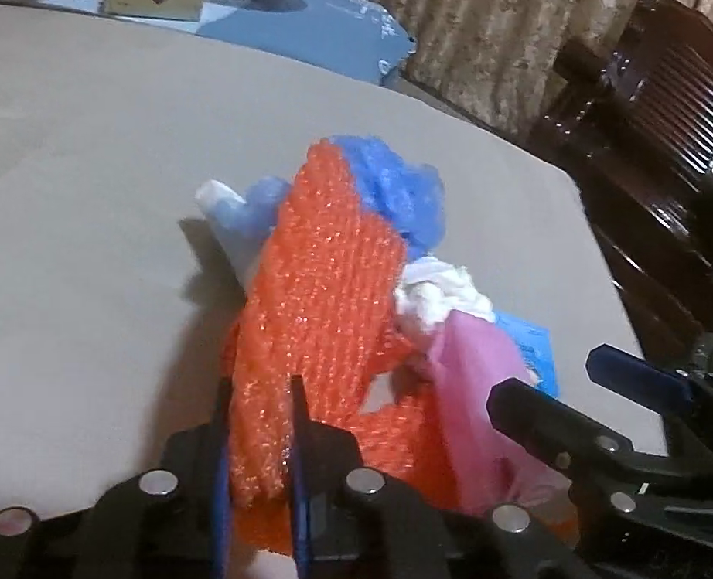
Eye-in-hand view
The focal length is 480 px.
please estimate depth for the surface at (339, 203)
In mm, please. 160 mm
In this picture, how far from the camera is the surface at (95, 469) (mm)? 142 mm
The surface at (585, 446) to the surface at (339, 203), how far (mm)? 110 mm
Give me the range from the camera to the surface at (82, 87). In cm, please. 30.5 cm
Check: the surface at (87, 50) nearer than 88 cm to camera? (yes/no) yes
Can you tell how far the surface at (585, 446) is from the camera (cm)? 11.7 cm
